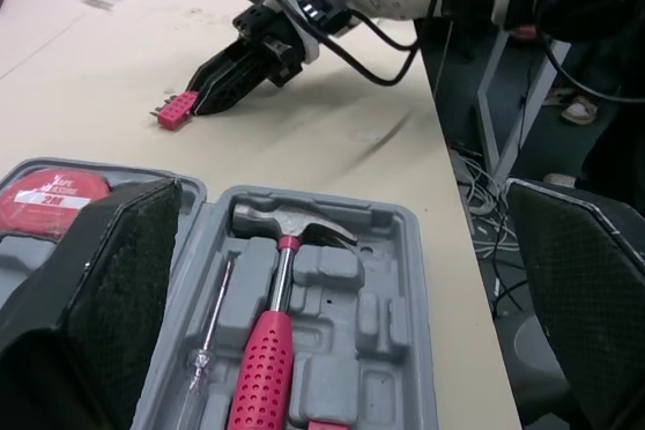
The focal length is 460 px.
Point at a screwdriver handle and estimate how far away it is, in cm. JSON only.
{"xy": [256, 427], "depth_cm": 17.6}
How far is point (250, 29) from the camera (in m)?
0.36
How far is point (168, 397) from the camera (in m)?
0.19
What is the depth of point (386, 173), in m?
0.35
